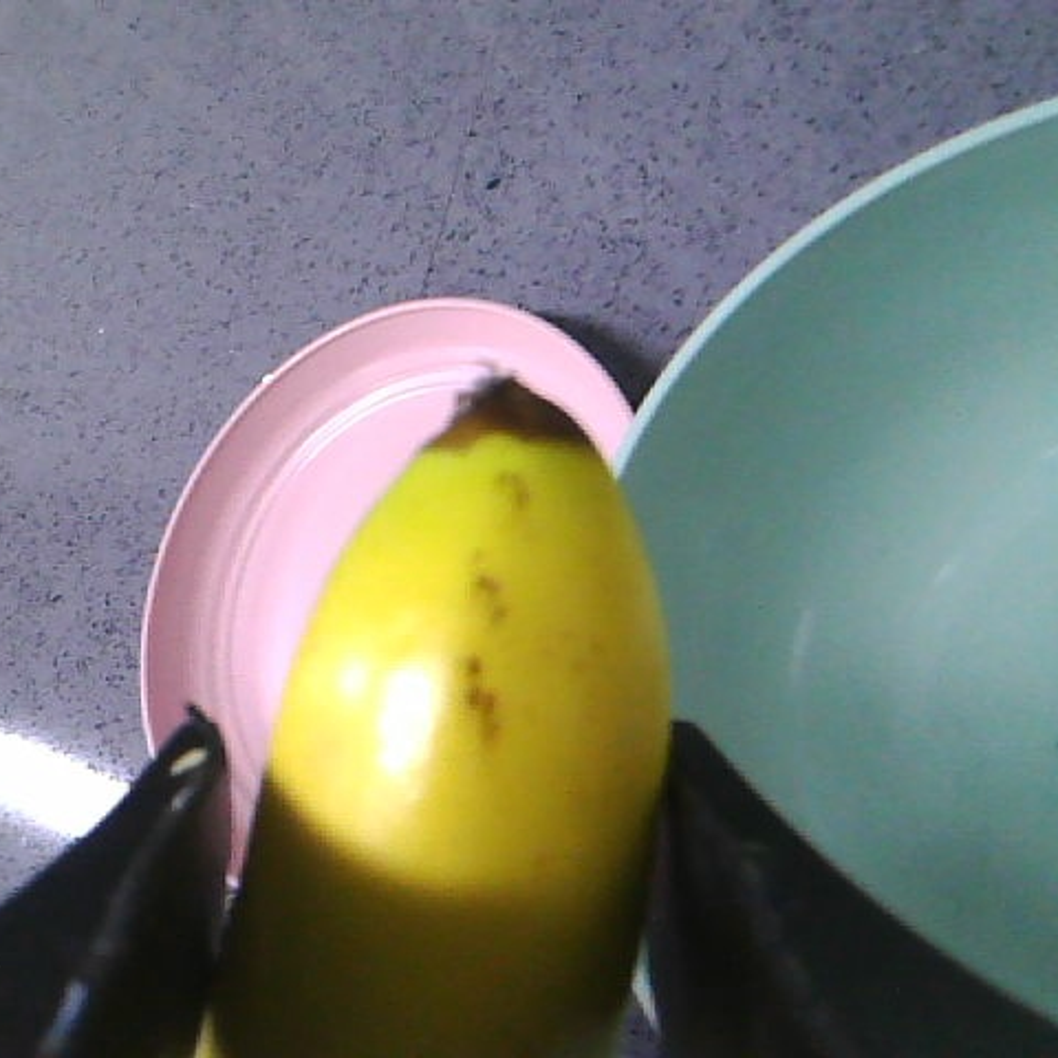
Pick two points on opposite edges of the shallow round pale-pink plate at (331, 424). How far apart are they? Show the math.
True size: about 19.2 cm
Edges: (147, 738), (530, 315)
Size in the image = sqrt((530 - 147)^2 + (738 - 315)^2) = 571 px
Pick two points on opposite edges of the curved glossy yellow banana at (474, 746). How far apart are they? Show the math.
True size: about 3.6 cm
Edges: (285, 701), (658, 791)
Size in the image = sqrt((658 - 285)^2 + (791 - 701)^2) = 384 px
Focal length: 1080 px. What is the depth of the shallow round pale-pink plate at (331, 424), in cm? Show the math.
Depth = focal length * true size / size in the image = 1080 * 19.2 / 571 = 36.3 cm
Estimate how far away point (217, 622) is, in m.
0.39
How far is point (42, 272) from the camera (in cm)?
55.4
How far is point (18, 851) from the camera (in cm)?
41.2
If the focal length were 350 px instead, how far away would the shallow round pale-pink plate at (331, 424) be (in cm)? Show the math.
Depth = focal length * true size / size in the image = 350 * 19.2 / 571 = 11.8 cm
